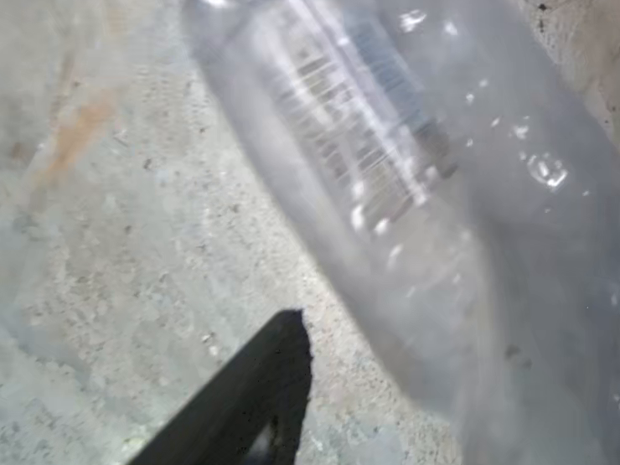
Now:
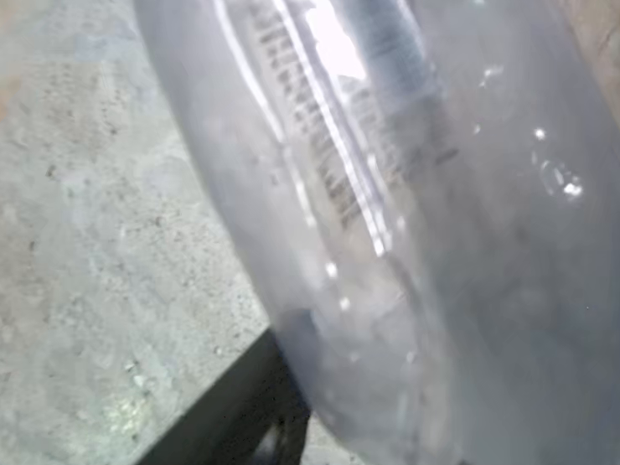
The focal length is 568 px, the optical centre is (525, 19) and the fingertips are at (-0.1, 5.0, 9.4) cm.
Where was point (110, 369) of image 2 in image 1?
[189, 339]
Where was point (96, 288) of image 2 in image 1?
[181, 267]
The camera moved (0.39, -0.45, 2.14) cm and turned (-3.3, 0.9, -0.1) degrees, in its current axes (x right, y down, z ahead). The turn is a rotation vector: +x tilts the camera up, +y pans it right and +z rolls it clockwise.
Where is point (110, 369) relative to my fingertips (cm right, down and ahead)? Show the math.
Same point in image 1: (189, 339)
Lens distortion: small
Corrected for the turn = (189, 339) rotated by (3.3, -0.9, 0.1) degrees = (187, 299)
Disparity in x = 187 - 110 = 77 px
Pixels from centre = 187 - 525 = -338 px
Depth = (focal length * move right - pixels from centre * move ahead) / disparity = (568 * 0.39 - (-338) * 2.14) / 77 = (221.52 - (-723.32)) / 77 = 944.84 / 77 = 12.3 cm
Right of the camera ~ -9.1 cm
Down from the camera ~ 7.1 cm
Offset = (right, down, depth) - fingertips = (-9.1, 7.1, 12.3) - (-0.1, 5.0, 9.4) = (-9.0, 2.1, 2.9) cm
Would closing now pinch that exact spot? no
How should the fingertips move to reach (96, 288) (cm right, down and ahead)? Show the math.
Same point in image 1: (181, 267)
Lens distortion: small
Corrected for the turn = (181, 267) rotated by (3.3, -0.9, 0.1) degrees = (176, 231)
Disparity in x = 176 - 96 = 80 px
Pixels from centre = 176 - 525 = -349 px
Depth = (focal length * move right - pixels from centre * move ahead) / disparity = (568 * 0.39 - (-349) * 2.14) / 80 = (221.52 - (-746.86)) / 80 = 968.38 / 80 = 12.1 cm
Right of the camera ~ -9.2 cm
Down from the camera ~ 5.4 cm
Offset = (right, down, depth) - fingertips = (-9.2, 5.4, 12.1) - (-0.1, 5.0, 9.4) = (-9.1, 0.4, 2.7) cm
Would closing now pinch that exact spot? no
